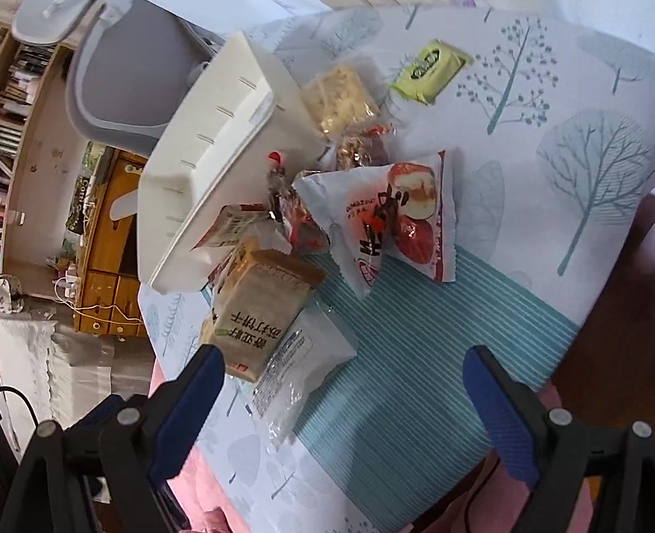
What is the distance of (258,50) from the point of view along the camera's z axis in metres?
0.35

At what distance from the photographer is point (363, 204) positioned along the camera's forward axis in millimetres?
206

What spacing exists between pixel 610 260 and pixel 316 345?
8.79 inches

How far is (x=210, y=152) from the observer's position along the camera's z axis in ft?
1.68

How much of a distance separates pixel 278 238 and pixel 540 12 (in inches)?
12.88

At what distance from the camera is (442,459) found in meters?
0.20

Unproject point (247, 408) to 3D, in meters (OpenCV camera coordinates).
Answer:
(-0.094, 0.164, 0.349)

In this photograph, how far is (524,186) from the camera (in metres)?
0.19

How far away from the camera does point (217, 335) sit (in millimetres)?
263

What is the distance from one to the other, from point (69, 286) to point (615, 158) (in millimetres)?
1842

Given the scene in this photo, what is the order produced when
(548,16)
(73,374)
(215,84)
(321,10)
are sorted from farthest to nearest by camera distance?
(73,374), (215,84), (321,10), (548,16)

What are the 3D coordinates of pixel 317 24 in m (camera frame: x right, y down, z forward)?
(-0.020, -0.355, 0.387)

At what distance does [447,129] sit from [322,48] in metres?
0.24

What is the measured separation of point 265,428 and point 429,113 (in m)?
0.33

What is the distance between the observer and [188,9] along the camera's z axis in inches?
17.46

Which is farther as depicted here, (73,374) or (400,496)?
(73,374)

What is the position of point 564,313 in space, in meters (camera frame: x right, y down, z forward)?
(0.148, 0.031, 0.165)

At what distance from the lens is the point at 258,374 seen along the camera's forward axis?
291mm

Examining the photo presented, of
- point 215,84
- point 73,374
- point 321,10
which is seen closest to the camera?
point 321,10

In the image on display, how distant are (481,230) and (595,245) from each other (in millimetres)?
84

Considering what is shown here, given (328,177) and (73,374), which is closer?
(328,177)

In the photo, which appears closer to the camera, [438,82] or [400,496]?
[400,496]

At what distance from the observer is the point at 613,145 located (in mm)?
148
